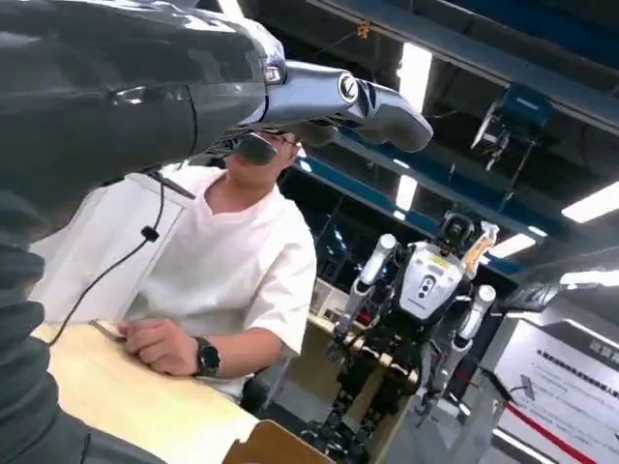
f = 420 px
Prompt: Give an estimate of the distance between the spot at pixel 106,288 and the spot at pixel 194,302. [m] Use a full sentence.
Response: The real-world distance between the spot at pixel 106,288 and the spot at pixel 194,302 is approximately 0.276 meters.

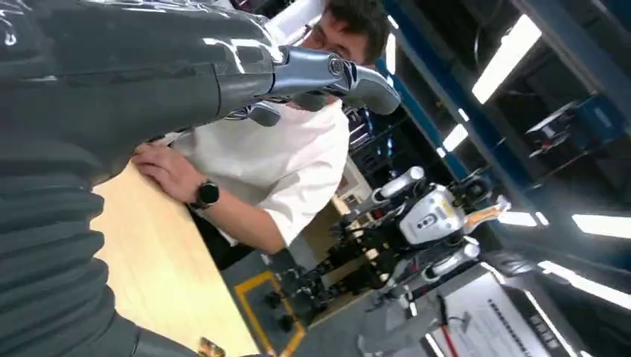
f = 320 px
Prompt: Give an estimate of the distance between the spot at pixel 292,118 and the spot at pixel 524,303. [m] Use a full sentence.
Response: The real-world distance between the spot at pixel 292,118 and the spot at pixel 524,303 is approximately 6.949 meters.

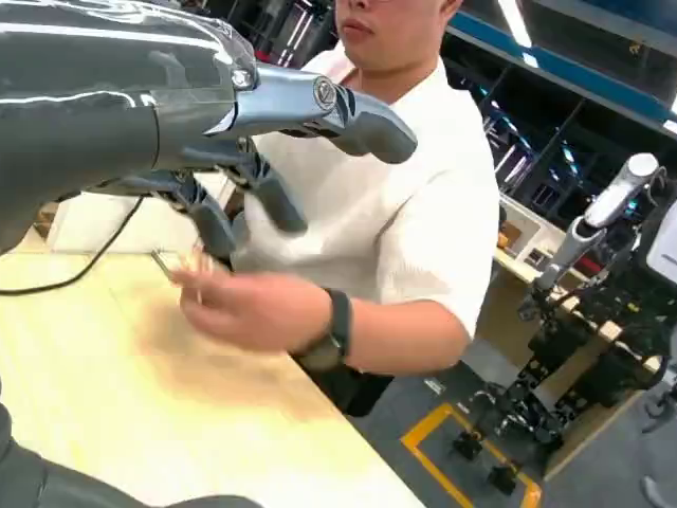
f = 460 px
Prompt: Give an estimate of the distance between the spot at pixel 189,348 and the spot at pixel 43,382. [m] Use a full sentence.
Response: The real-world distance between the spot at pixel 189,348 and the spot at pixel 43,382 is approximately 0.144 meters.

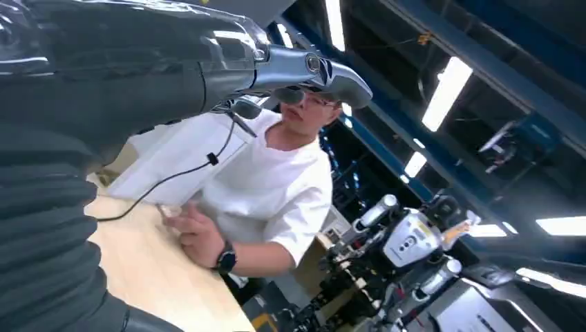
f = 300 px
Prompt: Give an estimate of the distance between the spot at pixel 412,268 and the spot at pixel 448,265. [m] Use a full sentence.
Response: The real-world distance between the spot at pixel 412,268 and the spot at pixel 448,265 is approximately 0.218 meters.

